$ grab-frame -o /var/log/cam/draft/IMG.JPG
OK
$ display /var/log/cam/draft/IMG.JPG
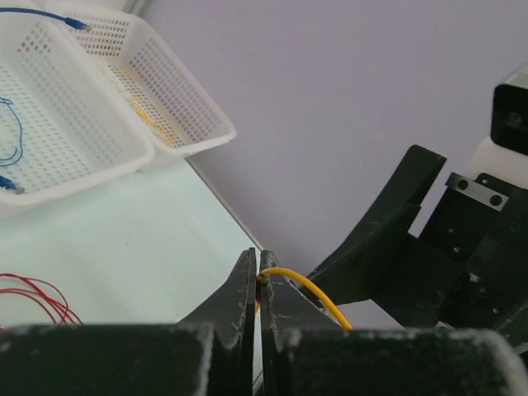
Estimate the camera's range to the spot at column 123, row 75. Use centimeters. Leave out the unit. 84.6
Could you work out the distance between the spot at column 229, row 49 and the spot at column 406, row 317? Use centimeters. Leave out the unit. 70.4
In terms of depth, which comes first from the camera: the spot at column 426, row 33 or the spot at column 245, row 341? spot at column 245, row 341
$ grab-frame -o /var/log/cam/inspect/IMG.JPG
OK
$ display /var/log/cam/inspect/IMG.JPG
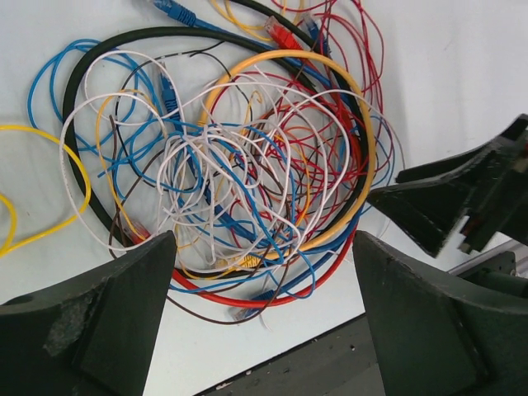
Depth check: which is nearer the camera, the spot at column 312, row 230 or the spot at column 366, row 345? spot at column 312, row 230
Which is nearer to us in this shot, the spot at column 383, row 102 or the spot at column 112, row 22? spot at column 112, row 22
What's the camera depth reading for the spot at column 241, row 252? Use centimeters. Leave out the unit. 26.2
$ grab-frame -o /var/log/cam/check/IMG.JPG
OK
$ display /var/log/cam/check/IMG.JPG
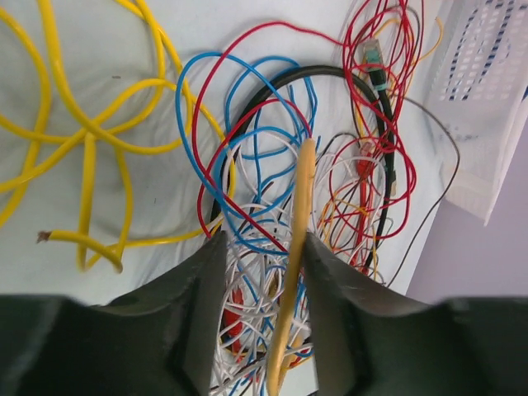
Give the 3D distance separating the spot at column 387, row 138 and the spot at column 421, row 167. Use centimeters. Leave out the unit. 23.2
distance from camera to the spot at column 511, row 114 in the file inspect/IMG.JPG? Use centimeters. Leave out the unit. 51.6
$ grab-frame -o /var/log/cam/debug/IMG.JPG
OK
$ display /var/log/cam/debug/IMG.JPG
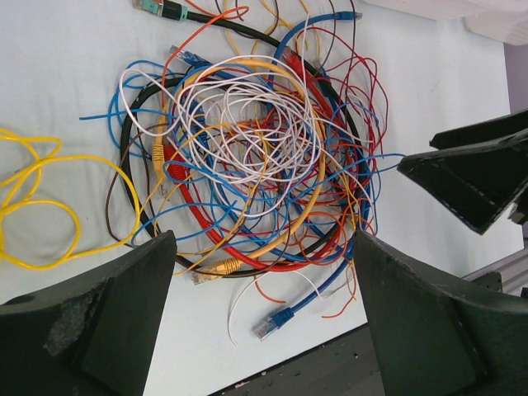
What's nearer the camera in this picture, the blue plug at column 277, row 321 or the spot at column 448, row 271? blue plug at column 277, row 321
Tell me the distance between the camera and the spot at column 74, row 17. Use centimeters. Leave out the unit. 24.7
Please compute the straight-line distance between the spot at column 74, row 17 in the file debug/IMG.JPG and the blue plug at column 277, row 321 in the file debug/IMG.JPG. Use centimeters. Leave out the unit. 31.6
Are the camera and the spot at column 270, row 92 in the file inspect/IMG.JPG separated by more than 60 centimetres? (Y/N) N
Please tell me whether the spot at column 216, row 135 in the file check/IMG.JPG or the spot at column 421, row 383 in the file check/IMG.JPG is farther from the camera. spot at column 216, row 135 in the file check/IMG.JPG
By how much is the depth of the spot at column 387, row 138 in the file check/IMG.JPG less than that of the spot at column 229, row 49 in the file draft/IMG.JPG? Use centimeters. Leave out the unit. 47.0
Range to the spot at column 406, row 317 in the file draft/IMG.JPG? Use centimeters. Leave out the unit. 22.4
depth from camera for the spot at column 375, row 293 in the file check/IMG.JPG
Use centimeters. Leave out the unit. 7.8
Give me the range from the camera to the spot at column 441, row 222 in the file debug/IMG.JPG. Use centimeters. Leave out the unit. 49.0
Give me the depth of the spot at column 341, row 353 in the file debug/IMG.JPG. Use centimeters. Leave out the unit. 37.4
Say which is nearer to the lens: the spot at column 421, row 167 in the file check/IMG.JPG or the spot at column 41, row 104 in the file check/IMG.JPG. spot at column 41, row 104 in the file check/IMG.JPG
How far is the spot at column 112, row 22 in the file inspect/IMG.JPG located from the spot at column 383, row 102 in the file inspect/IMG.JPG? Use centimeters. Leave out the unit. 28.4
